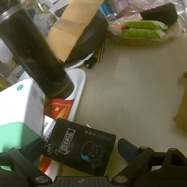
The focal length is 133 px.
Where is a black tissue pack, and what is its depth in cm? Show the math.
Location: (82, 147)
Opposite edges: (71, 168), (85, 125)
Size in pixels = sqrt((85 - 71)^2 + (168 - 125)^2) = 45 px
True size ≈ 5.1 cm
Distance = focal length * true size / size in pixels = 133 * 5.1 / 45 = 15.1 cm
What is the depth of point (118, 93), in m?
0.21
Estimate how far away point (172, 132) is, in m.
0.13
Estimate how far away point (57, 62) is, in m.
0.24
